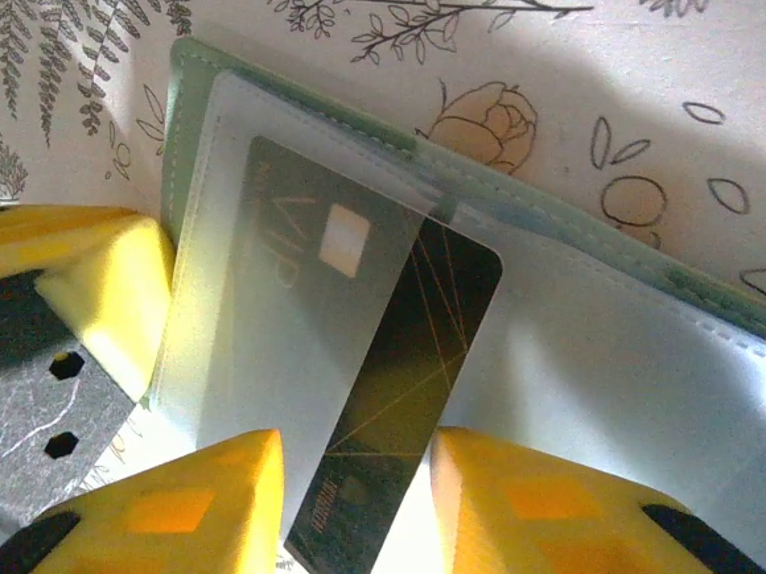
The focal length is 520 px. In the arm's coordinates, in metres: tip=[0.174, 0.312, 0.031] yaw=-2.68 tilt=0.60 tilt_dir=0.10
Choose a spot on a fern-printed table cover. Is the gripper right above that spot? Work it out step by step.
Fern-printed table cover: pixel (598, 73)
Going straight down, the gripper lands at: (386, 426)
Gap right in the image ≈ 0.033 m
Gap up in the image ≈ 0.065 m
Image right, in the arm's axes = (cos(yaw), sin(yaw)) = (cos(-2.68), sin(-2.68)) = (-0.895, -0.445)
Image up, in the arm's axes = (-sin(yaw), cos(yaw)) = (0.445, -0.895)
Move = gap right * image right + gap up * image up = 0.033 * (-0.895, -0.445) + 0.065 * (0.445, -0.895) = (-0.001, -0.073) m
New position = tip + move = (0.174, 0.312) + (-0.001, -0.073) = (0.173, 0.239) m
Length of the move = sqrt((-0.001)^2 + (-0.073)^2) = 0.073 m
Lined up (within 0.02 m)? 0.073 >= 0.02, so no
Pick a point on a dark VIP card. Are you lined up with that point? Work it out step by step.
Dark VIP card: pixel (448, 279)
Going straight down, the gripper lands at: (386, 426)
Gap right in the image ≈ 0.012 m
Gap up in the image ≈ 0.032 m
Image right, in the arm's axes = (cos(yaw), sin(yaw)) = (cos(-2.68), sin(-2.68)) = (-0.895, -0.445)
Image up, in the arm's axes = (-sin(yaw), cos(yaw)) = (0.445, -0.895)
Move = gap right * image right + gap up * image up = 0.012 * (-0.895, -0.445) + 0.032 * (0.445, -0.895) = (0.003, -0.034) m
New position = tip + move = (0.174, 0.312) + (0.003, -0.034) = (0.177, 0.278) m
Length of the move = sqrt(0.003^2 + (-0.034)^2) = 0.034 m
Lined up (within 0.02 m)? 0.034 >= 0.02, so no
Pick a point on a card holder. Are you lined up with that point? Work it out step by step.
Card holder: pixel (618, 363)
Going straight down, the gripper lands at: (386, 426)
Gap right in the image ≈ 0.040 m
Gap up in the image ≈ 0.022 m
Image right, in the arm's axes = (cos(yaw), sin(yaw)) = (cos(-2.68), sin(-2.68)) = (-0.895, -0.445)
Image up, in the arm's axes = (-sin(yaw), cos(yaw)) = (0.445, -0.895)
Move = gap right * image right + gap up * image up = 0.040 * (-0.895, -0.445) + 0.022 * (0.445, -0.895) = (-0.026, -0.037) m
New position = tip + move = (0.174, 0.312) + (-0.026, -0.037) = (0.148, 0.275) m
Length of the move = sqrt((-0.026)^2 + (-0.037)^2) = 0.045 m
Lined up (within 0.02 m)? 0.045 >= 0.02, so no
